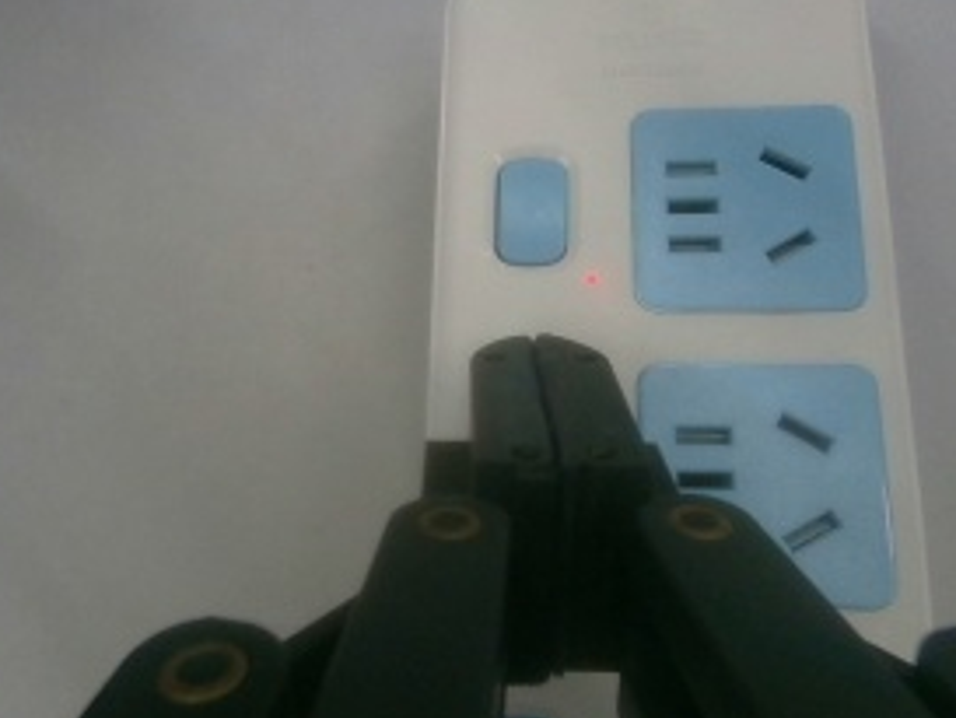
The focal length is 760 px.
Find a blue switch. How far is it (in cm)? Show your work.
Location: (530, 180)
Edges: (532, 159), (532, 264)
Size in pixels = 264 - 159 = 105 px
Actual size ≈ 1.7 cm
Distance from the camera = focal length × actual size / size in pixels = 760 × 1.7 / 105 = 12.3 cm
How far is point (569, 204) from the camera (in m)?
0.119
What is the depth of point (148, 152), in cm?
16.3
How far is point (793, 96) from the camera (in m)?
0.119
